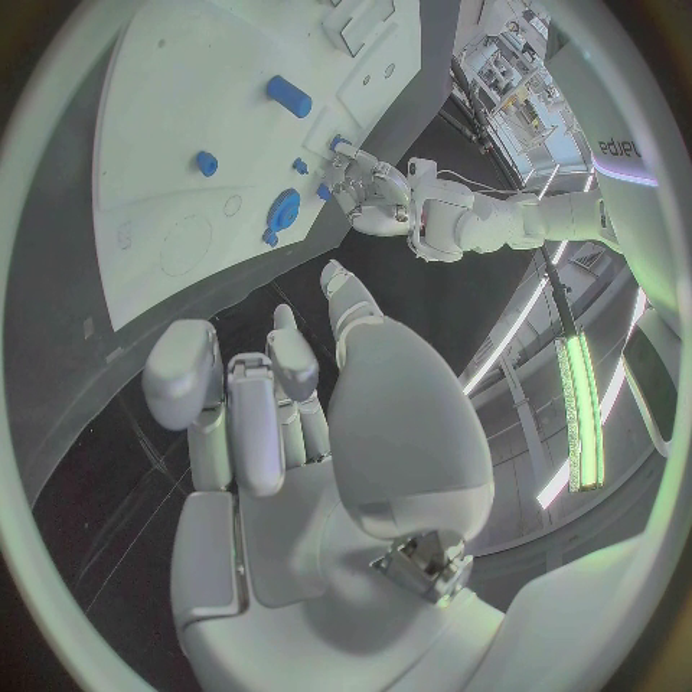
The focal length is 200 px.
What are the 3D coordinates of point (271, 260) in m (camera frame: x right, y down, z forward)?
(-0.139, -0.140, 0.370)

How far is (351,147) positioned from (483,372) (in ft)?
7.587

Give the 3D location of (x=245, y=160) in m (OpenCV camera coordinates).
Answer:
(-0.087, -0.137, 0.136)

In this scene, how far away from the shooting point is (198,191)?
4.85 inches

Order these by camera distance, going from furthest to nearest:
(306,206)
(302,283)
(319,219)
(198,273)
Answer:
(302,283), (319,219), (306,206), (198,273)

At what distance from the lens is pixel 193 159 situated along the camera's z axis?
3.57 inches

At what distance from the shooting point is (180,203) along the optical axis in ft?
0.379

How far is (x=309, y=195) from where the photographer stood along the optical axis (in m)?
0.303

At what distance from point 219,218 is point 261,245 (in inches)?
4.82

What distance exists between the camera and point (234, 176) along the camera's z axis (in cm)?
13.8

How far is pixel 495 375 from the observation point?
2076 millimetres

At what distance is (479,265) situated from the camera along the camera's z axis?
0.965m

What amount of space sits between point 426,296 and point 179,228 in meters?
1.085

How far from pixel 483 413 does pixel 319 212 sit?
2.780m

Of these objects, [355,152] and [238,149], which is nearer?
[238,149]

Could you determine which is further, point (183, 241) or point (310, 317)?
point (310, 317)

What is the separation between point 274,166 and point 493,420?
2.895 meters

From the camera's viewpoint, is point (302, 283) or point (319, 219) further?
point (302, 283)

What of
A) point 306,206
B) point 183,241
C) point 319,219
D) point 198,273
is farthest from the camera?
point 319,219

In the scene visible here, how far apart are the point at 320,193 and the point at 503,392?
113.64 inches

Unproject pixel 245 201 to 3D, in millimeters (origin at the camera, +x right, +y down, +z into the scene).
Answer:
(-110, -135, 188)

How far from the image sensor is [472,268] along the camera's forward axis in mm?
970

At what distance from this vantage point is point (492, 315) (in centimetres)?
105.1
